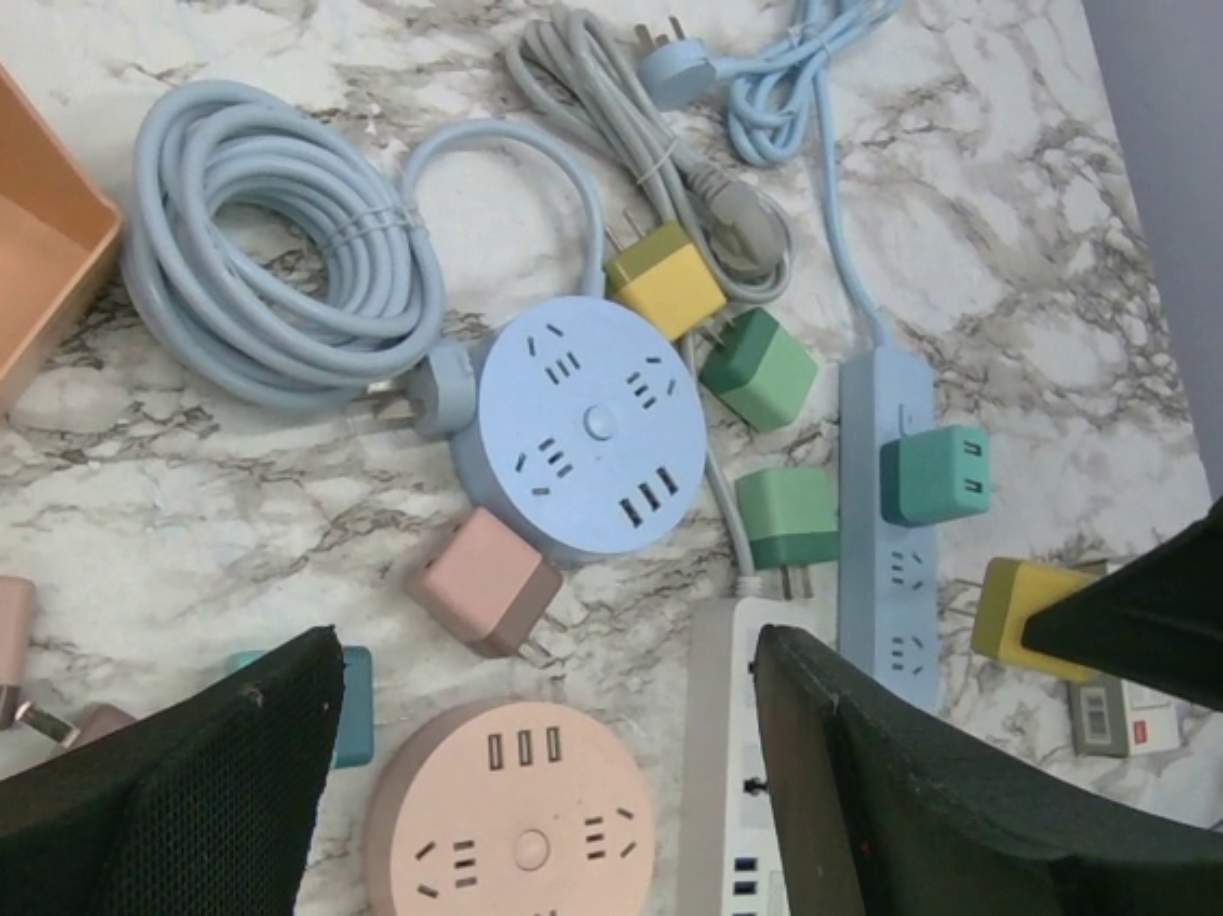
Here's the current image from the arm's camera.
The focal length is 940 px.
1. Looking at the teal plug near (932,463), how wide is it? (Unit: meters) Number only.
0.050
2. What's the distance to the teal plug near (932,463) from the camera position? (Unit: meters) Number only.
0.436
